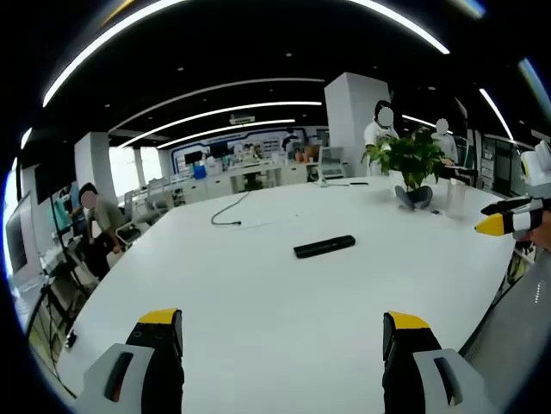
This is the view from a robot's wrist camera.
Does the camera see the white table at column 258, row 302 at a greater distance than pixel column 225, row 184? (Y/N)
N
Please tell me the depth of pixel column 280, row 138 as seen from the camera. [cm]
460.4 cm
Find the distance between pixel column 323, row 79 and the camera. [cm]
287.6 cm
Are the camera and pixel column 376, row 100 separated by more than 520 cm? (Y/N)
N
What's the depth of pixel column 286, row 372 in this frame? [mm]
164 mm
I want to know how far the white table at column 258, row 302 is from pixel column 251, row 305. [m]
0.014 m
